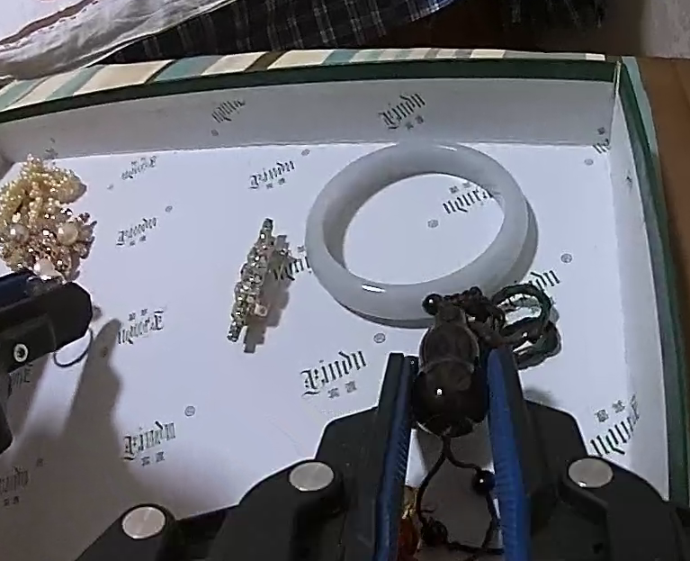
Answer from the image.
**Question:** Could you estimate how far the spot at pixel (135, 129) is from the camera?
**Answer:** roughly 23.3 cm

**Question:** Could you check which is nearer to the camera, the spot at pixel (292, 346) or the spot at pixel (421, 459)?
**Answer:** the spot at pixel (421, 459)

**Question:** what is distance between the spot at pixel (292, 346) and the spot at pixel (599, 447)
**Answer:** roughly 8.8 cm

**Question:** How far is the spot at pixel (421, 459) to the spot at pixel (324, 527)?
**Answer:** roughly 5.9 cm

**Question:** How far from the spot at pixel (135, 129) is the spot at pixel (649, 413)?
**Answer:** roughly 22.9 cm

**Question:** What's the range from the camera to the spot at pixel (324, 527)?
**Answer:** roughly 7.4 cm

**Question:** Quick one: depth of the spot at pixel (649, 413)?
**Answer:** roughly 10.5 cm

